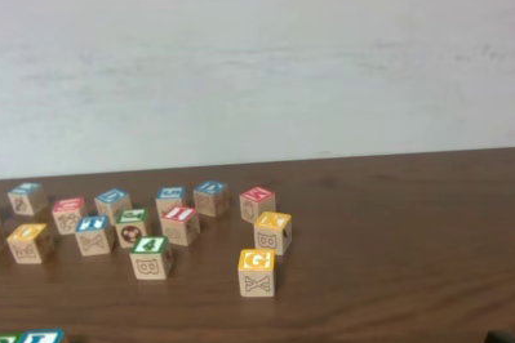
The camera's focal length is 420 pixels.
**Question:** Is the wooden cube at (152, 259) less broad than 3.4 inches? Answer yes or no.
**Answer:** yes

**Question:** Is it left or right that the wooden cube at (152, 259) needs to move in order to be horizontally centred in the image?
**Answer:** right

